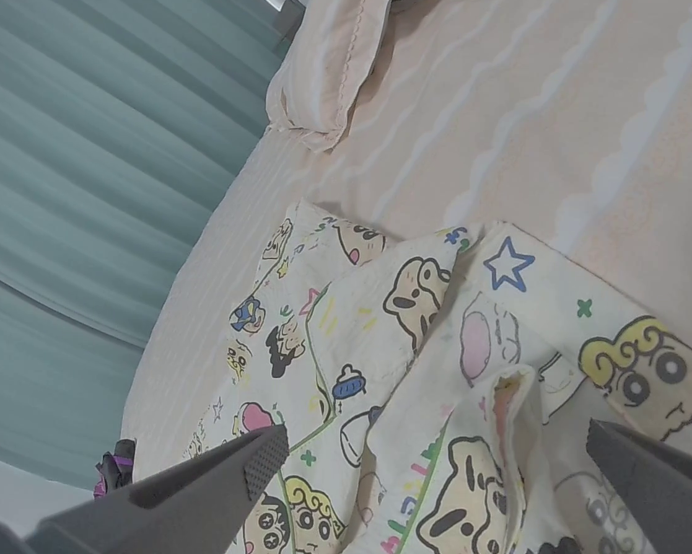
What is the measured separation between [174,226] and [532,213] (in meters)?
1.643

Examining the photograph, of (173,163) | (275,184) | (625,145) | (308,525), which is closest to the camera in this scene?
(625,145)

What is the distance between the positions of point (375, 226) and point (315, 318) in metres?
0.092

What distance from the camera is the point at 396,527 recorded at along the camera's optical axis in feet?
0.352

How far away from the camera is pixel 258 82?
1375 millimetres

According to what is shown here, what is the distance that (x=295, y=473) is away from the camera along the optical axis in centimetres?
15.9

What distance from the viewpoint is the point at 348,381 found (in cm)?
16.4

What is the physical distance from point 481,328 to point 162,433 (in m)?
0.642

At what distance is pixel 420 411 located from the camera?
13.3 cm

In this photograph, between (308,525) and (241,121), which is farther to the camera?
(241,121)

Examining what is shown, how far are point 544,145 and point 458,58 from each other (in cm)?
18.2

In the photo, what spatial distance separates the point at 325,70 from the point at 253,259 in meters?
0.280

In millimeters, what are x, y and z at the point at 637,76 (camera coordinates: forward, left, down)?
(107, -150, -112)

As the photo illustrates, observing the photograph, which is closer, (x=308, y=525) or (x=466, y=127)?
(x=308, y=525)

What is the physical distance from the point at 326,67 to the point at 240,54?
4.032 feet

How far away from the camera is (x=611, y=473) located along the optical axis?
56 millimetres

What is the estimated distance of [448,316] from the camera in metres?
0.146

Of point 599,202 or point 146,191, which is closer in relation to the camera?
point 599,202

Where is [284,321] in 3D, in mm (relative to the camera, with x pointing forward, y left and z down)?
(269, 52, 36)

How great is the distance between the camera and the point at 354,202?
284mm

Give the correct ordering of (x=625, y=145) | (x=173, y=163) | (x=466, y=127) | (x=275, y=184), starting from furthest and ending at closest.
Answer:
(x=173, y=163) > (x=275, y=184) > (x=466, y=127) > (x=625, y=145)

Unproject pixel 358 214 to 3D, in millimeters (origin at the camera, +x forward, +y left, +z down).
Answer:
(268, -9, -53)

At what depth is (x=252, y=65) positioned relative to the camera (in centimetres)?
133.1
